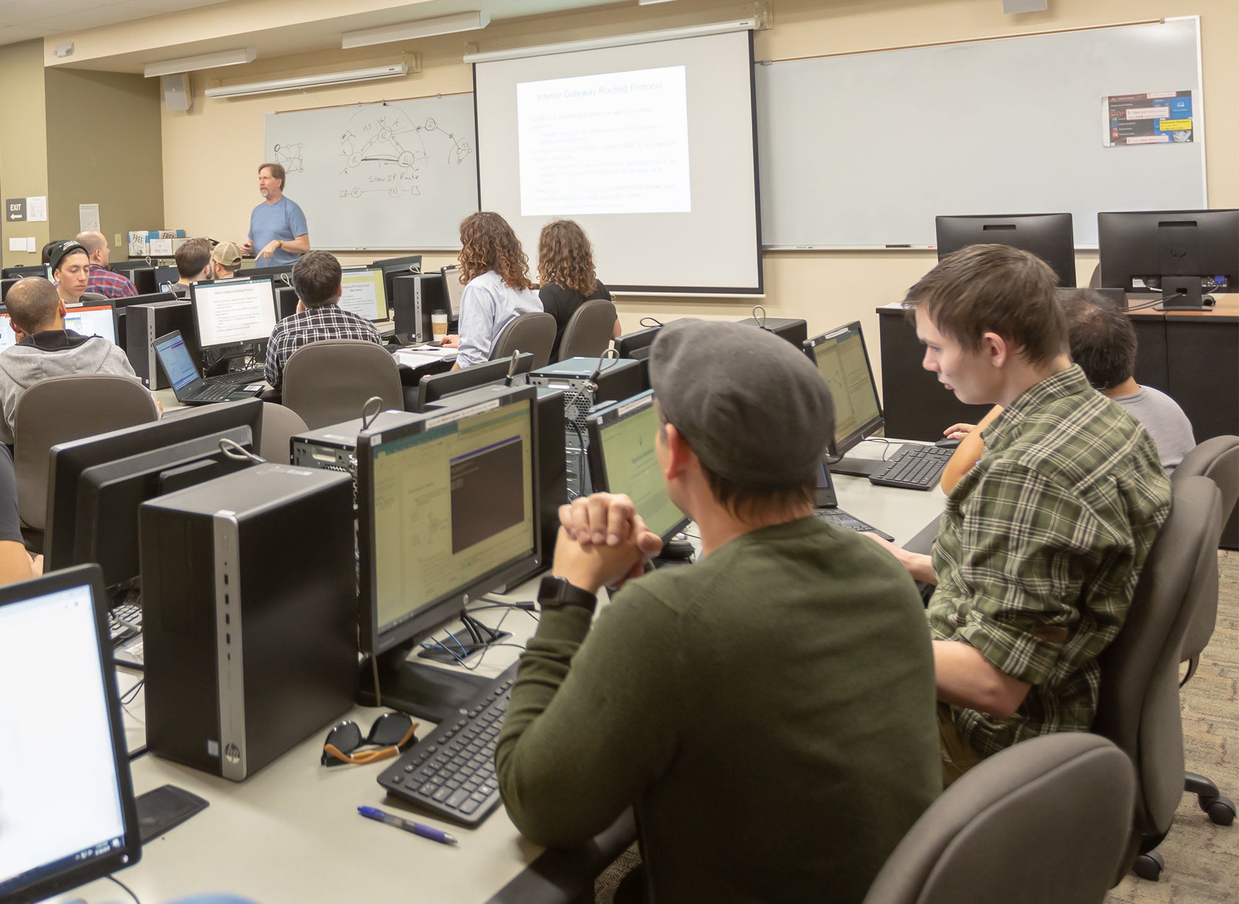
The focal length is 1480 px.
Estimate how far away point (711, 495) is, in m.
1.683
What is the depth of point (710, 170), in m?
6.681
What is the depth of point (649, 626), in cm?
155.6
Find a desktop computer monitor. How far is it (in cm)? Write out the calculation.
Location: (440, 526)
Edge pixels: (375, 697), (492, 389)
Span in the image = sqrt((492 - 375)^2 + (697 - 389)^2) = 329 px
Physical span ≈ 48.0 cm
Distance = focal length * physical span / span in the image = 1480 * 48.0 / 329 = 215.9 cm
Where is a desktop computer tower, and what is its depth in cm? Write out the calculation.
Location: (248, 615)
Edge pixels: (220, 774), (272, 464)
Span in the image = sqrt((272 - 220)^2 + (774 - 464)^2) = 314 px
Physical span ≈ 40.6 cm
Distance = focal length * physical span / span in the image = 1480 * 40.6 / 314 = 191.4 cm
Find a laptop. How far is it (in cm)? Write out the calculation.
Location: (191, 376)
Edge pixels: (151, 343), (238, 400)
Span in the image = sqrt((238 - 151)^2 + (400 - 343)^2) = 104 px
Physical span ≈ 33.4 cm
Distance = focal length * physical span / span in the image = 1480 * 33.4 / 104 = 475.3 cm
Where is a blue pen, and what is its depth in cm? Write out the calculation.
Location: (406, 824)
Edge pixels: (357, 807), (455, 841)
Span in the image = sqrt((455 - 357)^2 + (841 - 807)^2) = 104 px
Physical span ≈ 12.6 cm
Distance = focal length * physical span / span in the image = 1480 * 12.6 / 104 = 179.3 cm
